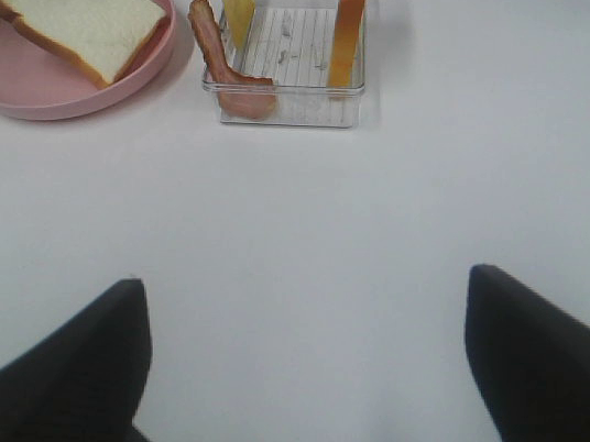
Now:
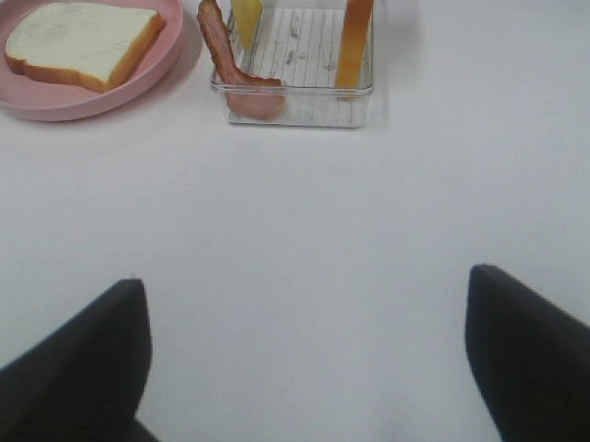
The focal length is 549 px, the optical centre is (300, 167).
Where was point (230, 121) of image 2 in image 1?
[222, 120]
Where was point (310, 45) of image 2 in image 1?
[302, 44]
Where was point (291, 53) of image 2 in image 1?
[283, 52]
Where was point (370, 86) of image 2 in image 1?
[362, 85]
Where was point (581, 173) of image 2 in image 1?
[571, 172]
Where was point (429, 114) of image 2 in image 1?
[421, 114]
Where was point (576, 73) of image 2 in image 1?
[566, 72]
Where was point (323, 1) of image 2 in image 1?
[315, 1]
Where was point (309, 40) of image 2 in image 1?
[301, 39]
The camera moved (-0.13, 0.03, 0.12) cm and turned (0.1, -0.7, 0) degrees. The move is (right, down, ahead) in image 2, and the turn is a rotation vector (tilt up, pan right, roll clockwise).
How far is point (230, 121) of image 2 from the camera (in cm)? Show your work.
Same point in image 1: (222, 120)
Lens distortion: small
Without the rotation = (222, 120) rotated by (-0.1, 0.7, 0) degrees = (229, 121)
Parallax in x = 229 - 230 = -1 px, too small to triangulate
Estimated depth: about 47.9 cm
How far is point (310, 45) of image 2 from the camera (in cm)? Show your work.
Same point in image 1: (302, 44)
Lens distortion: small
Without the rotation = (302, 44) rotated by (-0.1, 0.7, 0) degrees = (309, 45)
Parallax in x = 309 - 310 = -1 px, too small to triangulate
Estimated depth: about 54.5 cm
